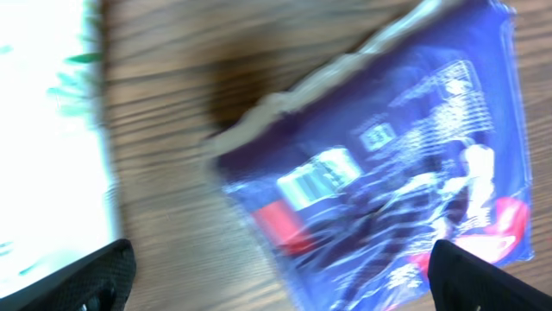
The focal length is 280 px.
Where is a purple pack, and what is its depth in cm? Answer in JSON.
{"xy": [371, 165], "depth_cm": 10.5}
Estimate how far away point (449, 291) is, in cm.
7.8
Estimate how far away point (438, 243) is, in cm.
8.8
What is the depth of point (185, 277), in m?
0.203
